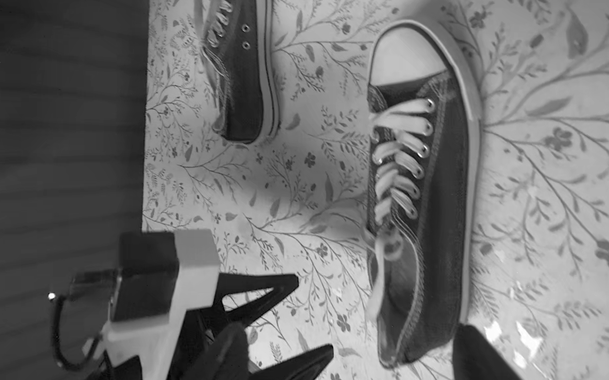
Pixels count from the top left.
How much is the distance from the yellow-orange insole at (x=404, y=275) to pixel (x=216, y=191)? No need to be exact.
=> 36 centimeters
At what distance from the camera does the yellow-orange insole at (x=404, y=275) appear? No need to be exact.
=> 24 centimeters
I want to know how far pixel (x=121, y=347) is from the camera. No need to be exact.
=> 22 centimeters
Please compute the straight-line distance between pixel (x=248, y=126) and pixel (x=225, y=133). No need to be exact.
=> 3 centimeters
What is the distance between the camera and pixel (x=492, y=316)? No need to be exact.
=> 25 centimeters
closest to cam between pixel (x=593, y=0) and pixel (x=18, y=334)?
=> pixel (x=593, y=0)
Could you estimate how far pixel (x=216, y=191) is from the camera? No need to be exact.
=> 54 centimeters
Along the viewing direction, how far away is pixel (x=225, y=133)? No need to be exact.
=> 38 centimeters
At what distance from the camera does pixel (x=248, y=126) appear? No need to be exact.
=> 39 centimeters
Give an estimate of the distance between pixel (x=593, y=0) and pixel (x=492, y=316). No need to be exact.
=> 23 centimeters
